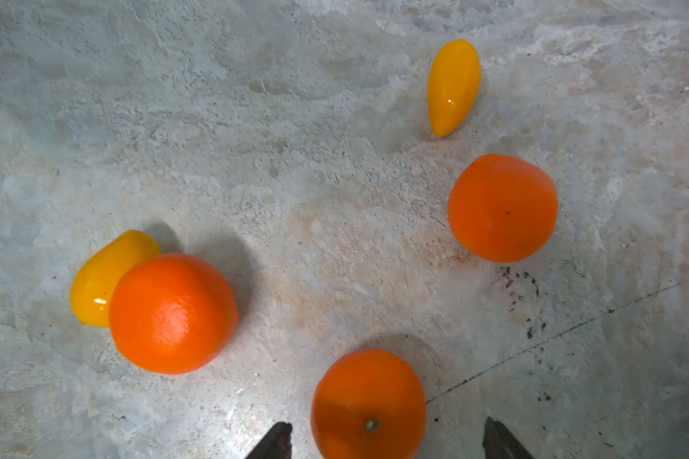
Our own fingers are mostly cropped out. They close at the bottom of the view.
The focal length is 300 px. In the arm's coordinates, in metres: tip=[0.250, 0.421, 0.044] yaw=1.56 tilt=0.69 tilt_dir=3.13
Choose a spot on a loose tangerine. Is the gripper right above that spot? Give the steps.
Loose tangerine: at (370, 416)
Where the gripper would land: (383, 431)
Gap right in the image ≈ -0.004 m
Gap up in the image ≈ 0.004 m
Image right, in the arm's axes = (cos(yaw), sin(yaw)) = (cos(1.56), sin(1.56)) = (0.011, 1.000)
Image up, in the arm's axes = (-sin(yaw), cos(yaw)) = (-1.000, 0.011)
Move = gap right · image right + gap up · image up = -0.004 · (0.011, 1.000) + 0.004 · (-1.000, 0.011) = (-0.004, -0.004) m
Target = tip + move = (0.250, 0.421) + (-0.004, -0.004) = (0.246, 0.417) m
Distance to move = √((-0.004)² + (-0.004)²) = 0.006 m
Lined up (within 0.02 m)? 0.006 < 0.02, so yes
